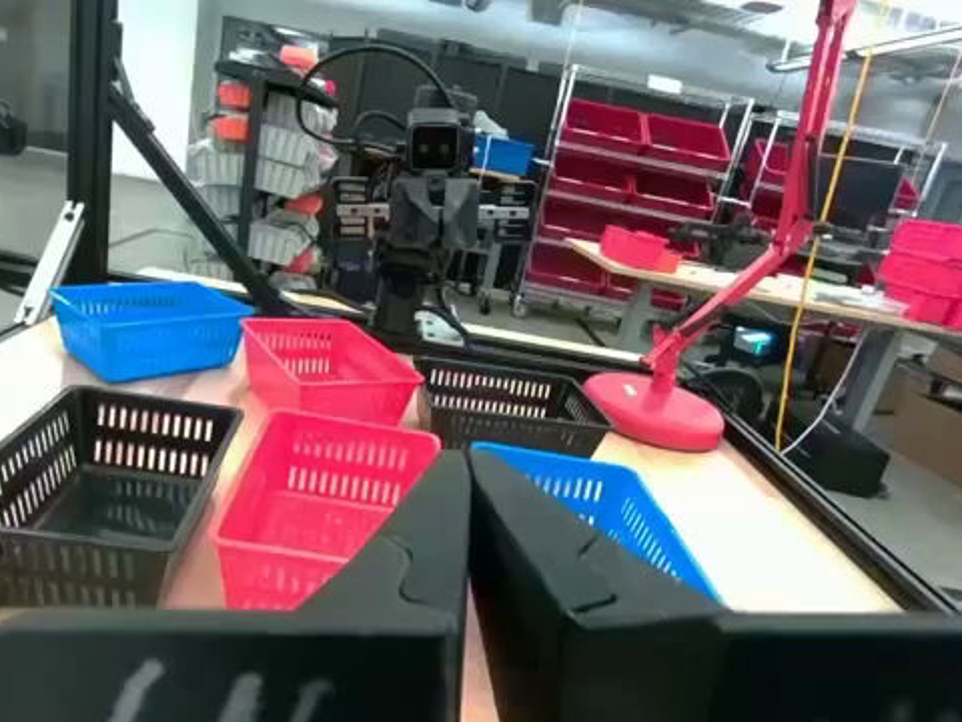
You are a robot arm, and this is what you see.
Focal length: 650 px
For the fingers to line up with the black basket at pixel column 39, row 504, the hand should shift 21.2 centimeters to the left.
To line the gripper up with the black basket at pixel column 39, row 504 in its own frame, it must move 14.4 centimeters down.
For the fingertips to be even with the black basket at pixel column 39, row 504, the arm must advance 21.2 centimeters.
